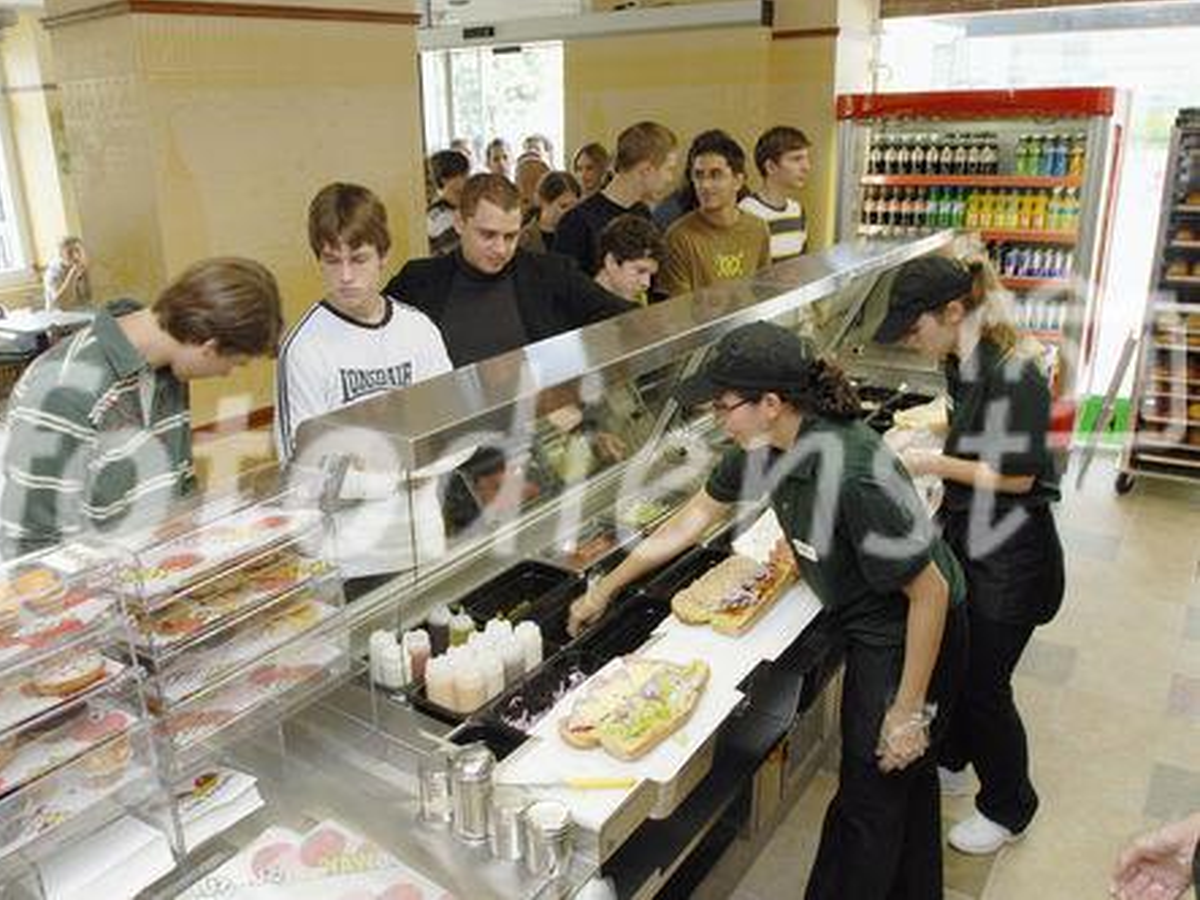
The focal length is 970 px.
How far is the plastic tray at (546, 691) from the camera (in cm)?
220.9
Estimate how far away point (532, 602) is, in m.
2.50
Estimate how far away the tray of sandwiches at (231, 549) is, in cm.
169.3
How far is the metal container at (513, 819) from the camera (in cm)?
168.2
